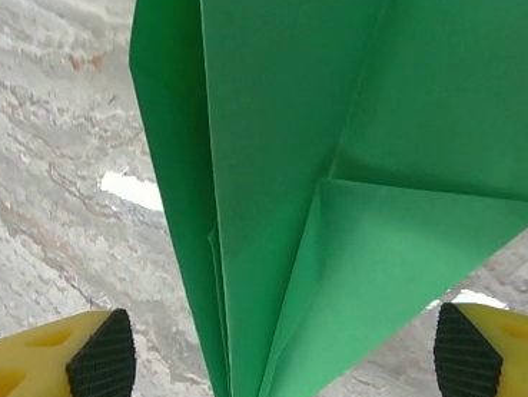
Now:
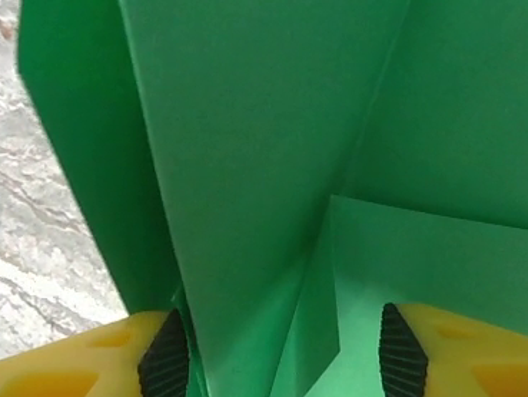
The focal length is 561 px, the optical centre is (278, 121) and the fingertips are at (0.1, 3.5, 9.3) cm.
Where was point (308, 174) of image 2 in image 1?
[302, 159]
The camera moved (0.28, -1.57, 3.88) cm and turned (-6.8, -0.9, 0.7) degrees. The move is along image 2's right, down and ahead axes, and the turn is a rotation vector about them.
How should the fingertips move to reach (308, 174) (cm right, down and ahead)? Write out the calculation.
Match in image 1: (302, 159)
Lens distortion: small
With the camera's turn undone = (302, 159) rotated by (6.8, 0.9, -0.7) degrees = (311, 92)
Parallax in y = 92 − 174 = -82 px
Pixels from centre = 92 − 121 = -29 px
Depth = (focal length × move down − pixels from centre × move ahead) ÷ parallax = (561 × (-1.57) − (-29) × 3.88) ÷ (-82) = (-880.77 − (-112.52)) ÷ (-82) = -768.25 ÷ (-82) = 9.4 cm
Right of the camera = (x − centre x) × depth ÷ focal length = (308 − 278) × 9.4 ÷ 561 = 0.5 cm
Down from the camera = (y − centre y) × depth ÷ focal length = (174 − 121) × 9.4 ÷ 561 = 0.9 cm
Offset = (right, down, depth) − fingertips = (0.5, 0.9, 9.4) − (0.1, 3.5, 9.3) = (0.4, -2.6, 0.1) cm
Between the fingers? no
